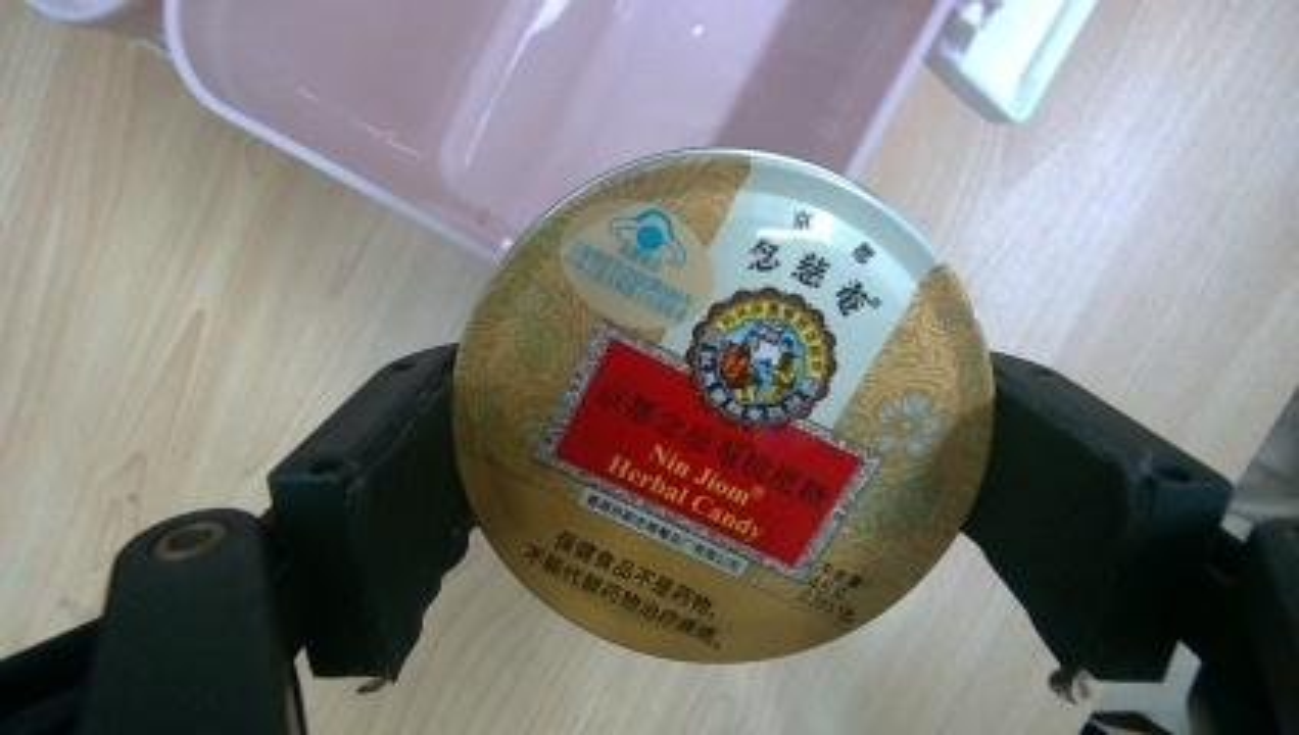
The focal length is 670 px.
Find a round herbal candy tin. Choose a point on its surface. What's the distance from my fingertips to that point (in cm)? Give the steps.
Where the fingertips would meet: pixel (706, 412), depth ≈ 11.4 cm
Round herbal candy tin: pixel (724, 372), depth ≈ 8.2 cm
Ahead = object depth − fingertip depth = 8.2 − 11.4 = -3.2 cm
Right of the fingertips ≈ 0.0 cm
Down from the fingertips ≈ -0.7 cm
Total distance = √(ahead² + right² + down²) = √((-3.2)² + 0.0² + (-0.7)²) = 3.3 cm
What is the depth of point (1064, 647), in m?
0.074
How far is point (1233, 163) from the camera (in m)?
0.238
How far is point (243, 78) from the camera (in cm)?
16.4
